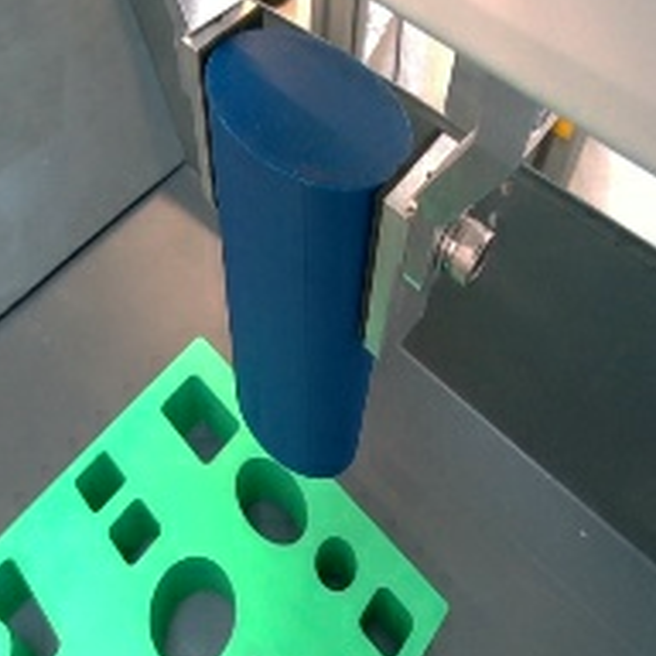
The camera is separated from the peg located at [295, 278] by 0.130 metres.
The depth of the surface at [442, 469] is 0.429 metres.
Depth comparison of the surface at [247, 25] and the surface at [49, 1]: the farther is the surface at [49, 1].
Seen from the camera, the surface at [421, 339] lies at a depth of 0.462 metres.
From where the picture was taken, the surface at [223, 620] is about 0.359 metres away.
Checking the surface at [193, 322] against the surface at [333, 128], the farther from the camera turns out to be the surface at [193, 322].
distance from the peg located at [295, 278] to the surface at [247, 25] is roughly 0.055 metres
